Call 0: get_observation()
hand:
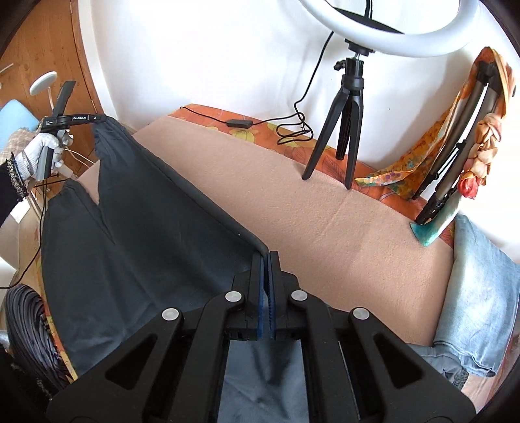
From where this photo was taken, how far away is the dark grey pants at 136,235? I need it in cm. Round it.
26

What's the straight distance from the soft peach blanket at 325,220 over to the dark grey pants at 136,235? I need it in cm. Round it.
28

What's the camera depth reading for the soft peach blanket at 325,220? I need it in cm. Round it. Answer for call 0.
28

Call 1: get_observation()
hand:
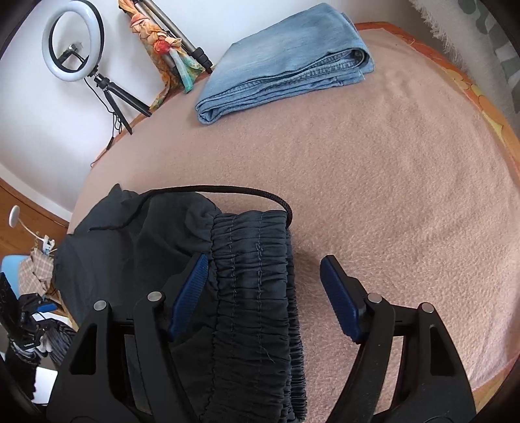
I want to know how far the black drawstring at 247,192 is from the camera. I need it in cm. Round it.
18

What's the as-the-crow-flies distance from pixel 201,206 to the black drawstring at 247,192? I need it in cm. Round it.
5

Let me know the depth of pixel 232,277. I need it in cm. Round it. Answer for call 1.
11

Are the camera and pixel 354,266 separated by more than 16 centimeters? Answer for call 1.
nope

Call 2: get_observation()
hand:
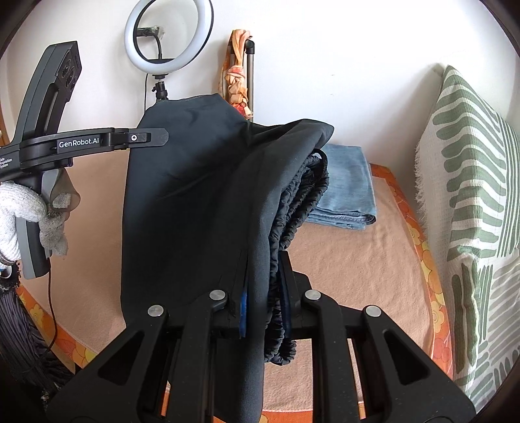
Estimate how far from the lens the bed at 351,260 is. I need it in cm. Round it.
31

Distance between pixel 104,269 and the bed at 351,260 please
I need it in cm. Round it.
43

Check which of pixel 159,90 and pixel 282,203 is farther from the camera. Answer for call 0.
pixel 159,90

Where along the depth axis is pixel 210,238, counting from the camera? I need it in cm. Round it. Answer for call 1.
12

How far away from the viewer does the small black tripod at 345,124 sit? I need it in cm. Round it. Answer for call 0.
28

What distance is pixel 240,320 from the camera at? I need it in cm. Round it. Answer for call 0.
7

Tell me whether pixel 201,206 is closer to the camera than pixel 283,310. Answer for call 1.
nope

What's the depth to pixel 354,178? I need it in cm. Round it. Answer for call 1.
14

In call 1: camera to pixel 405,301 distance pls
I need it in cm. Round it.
9

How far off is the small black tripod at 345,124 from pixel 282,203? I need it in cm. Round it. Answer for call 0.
16

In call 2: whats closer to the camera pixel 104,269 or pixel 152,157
pixel 152,157

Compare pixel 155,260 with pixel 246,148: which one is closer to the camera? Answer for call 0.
pixel 155,260

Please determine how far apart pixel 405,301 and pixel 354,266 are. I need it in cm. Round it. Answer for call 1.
4

